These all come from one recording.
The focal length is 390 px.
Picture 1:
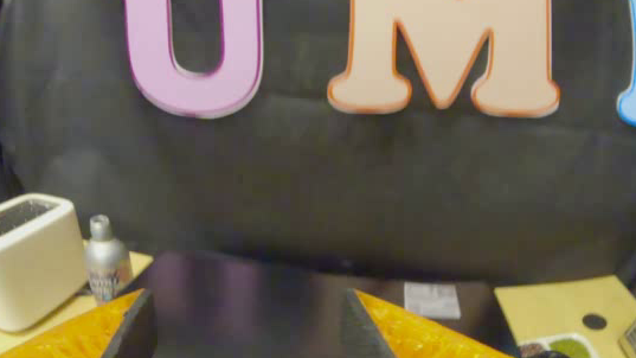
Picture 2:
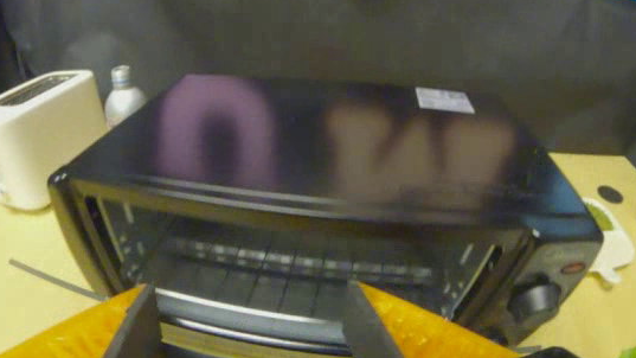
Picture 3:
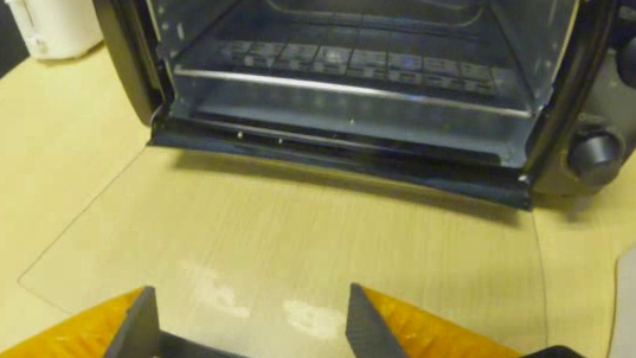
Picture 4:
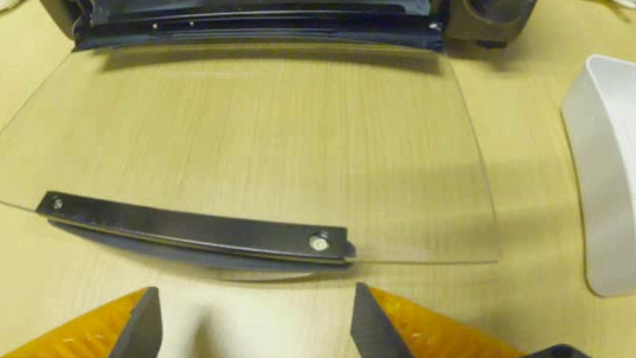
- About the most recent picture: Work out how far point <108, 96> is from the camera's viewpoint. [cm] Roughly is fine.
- Around 24 centimetres.
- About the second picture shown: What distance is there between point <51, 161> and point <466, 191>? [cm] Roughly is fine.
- Around 46 centimetres.
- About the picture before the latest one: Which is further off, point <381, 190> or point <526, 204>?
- Point <381, 190>.
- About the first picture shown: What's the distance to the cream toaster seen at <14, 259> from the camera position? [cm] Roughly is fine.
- Around 34 centimetres.
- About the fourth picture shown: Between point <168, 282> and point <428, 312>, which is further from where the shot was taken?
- Point <168, 282>.
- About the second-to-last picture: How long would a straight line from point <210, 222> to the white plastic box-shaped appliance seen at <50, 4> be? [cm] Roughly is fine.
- Around 36 centimetres.
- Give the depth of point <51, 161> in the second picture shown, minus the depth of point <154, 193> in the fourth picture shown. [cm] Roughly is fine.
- 20 centimetres.
